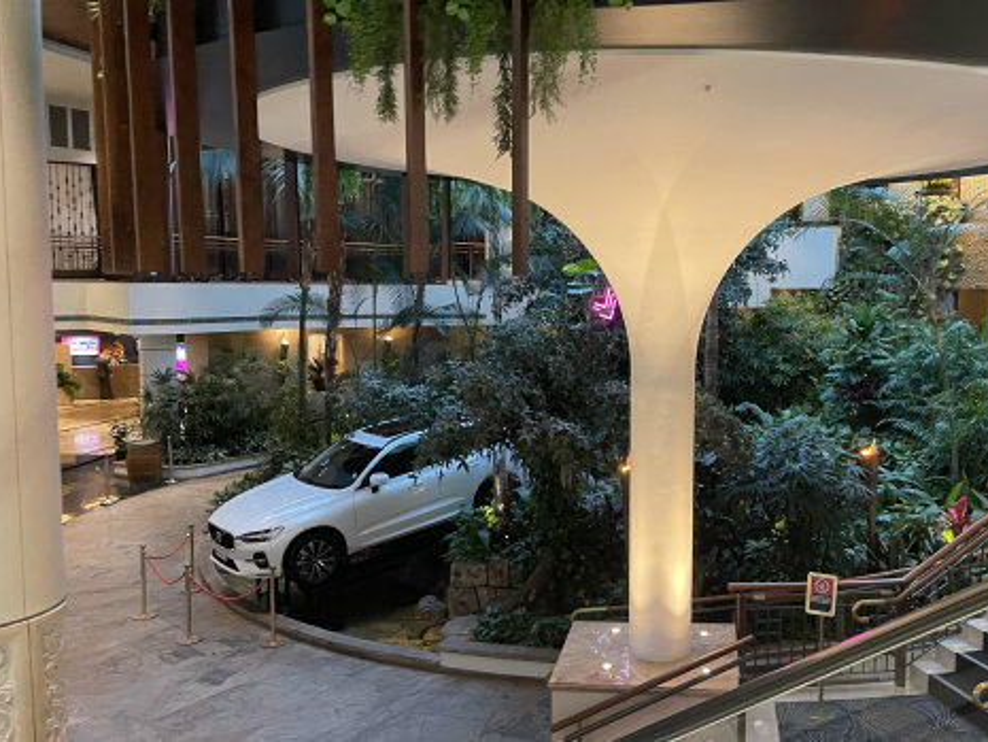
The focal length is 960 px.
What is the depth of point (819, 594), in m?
6.457
